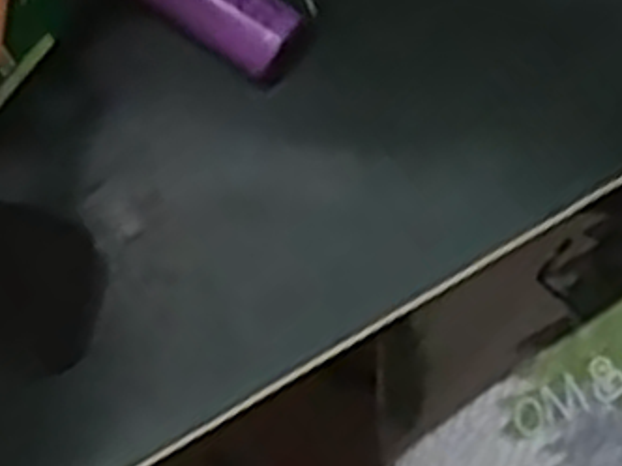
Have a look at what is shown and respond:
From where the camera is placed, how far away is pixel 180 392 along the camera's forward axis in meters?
0.303

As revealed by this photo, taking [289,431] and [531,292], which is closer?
[531,292]

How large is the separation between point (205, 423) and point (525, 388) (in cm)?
22.8

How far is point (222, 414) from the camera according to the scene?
0.993ft

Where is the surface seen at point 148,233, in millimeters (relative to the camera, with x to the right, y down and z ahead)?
(-38, 0, 304)

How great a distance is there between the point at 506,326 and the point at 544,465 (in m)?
0.057

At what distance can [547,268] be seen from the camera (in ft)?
1.670

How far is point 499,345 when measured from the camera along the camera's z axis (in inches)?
20.49

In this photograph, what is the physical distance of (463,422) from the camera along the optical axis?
521mm

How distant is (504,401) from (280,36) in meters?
0.252

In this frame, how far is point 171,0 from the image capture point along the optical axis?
29.8cm

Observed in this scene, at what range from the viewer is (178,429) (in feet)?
0.995

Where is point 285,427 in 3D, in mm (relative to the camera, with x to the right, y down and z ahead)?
(-19, 140, 950)

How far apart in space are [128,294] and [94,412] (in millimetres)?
29

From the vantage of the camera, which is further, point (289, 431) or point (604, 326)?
point (289, 431)

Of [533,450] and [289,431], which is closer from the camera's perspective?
[533,450]

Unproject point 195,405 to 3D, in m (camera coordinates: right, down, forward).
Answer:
(-0.027, 0.040, 0.303)

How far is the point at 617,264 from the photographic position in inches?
19.73

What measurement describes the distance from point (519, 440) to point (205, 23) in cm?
25.7

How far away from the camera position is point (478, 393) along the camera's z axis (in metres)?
0.522
